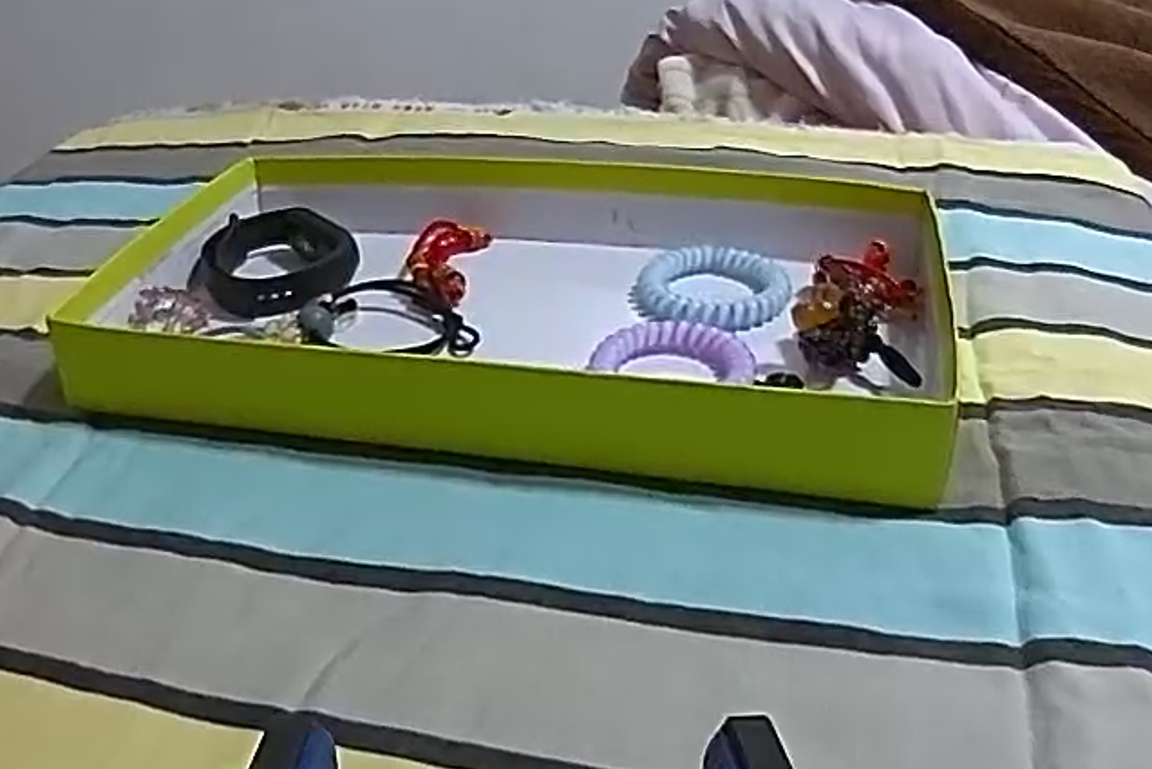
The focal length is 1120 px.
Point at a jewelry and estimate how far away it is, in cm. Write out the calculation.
Position in the image: (704, 344)
Opposite edges: (601, 342), (750, 355)
Size in the image = √((750 − 601)² + (355 − 342)²) = 150 px
Physical size ≈ 4.7 cm
Depth = focal length × physical size / size in the image = 1120 × 4.7 / 150 = 35.1 cm
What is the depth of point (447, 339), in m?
0.362
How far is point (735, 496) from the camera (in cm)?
29.5
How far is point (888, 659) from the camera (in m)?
0.244
